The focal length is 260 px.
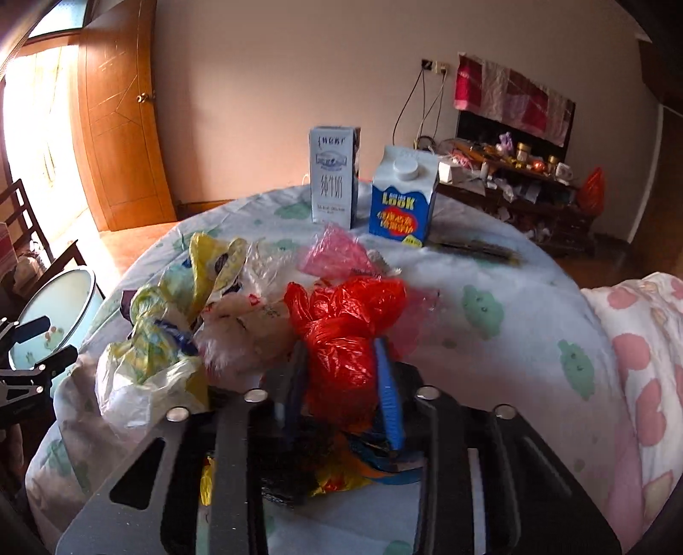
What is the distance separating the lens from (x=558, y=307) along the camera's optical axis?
21.5 cm

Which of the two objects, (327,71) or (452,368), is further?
(327,71)

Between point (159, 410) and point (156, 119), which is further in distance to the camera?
point (156, 119)

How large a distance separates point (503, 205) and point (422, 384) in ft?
5.013

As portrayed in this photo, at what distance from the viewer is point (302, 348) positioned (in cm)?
10.5

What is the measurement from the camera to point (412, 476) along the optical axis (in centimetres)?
8.5

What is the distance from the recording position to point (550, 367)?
0.543ft

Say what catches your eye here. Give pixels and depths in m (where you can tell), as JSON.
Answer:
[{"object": "cluttered sideboard", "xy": [512, 171]}, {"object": "yellow-white bag", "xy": [171, 333], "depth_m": 0.091}, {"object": "pink bag", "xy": [337, 252], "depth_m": 0.185}, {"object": "red plastic bag", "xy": [345, 299], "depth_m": 0.140}]

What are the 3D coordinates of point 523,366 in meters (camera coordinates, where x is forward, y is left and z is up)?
(0.173, -0.157, -0.072)

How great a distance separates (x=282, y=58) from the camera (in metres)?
1.123

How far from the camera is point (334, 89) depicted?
1.264 metres

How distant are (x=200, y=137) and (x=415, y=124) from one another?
139.9 centimetres

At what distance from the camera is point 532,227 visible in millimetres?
1348

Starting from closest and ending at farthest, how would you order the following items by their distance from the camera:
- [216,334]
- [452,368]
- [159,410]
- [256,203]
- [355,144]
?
[159,410] → [216,334] → [452,368] → [355,144] → [256,203]

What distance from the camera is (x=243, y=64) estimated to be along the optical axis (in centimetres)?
112.3

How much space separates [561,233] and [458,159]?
3.044ft

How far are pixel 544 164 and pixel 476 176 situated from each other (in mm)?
533

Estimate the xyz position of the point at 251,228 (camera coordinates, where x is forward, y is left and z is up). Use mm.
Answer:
(334, 115, 69)
